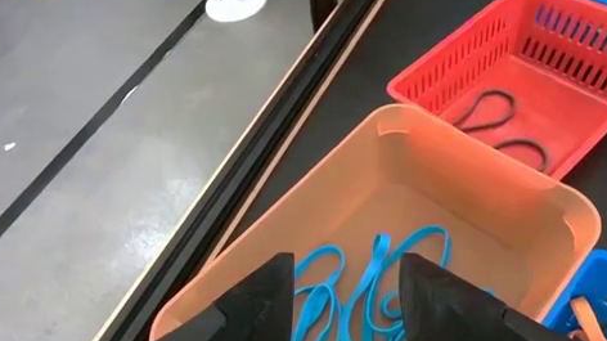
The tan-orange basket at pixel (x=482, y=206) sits 24.1 centimeters from the camera.
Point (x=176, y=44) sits 184.5 centimeters from the camera.
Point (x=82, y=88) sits 177.3 centimeters from the camera.
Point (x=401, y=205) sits 27.4 centimeters from the camera.
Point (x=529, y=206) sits 21.5 centimeters from the camera.
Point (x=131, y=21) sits 201.0 centimeters from the camera.
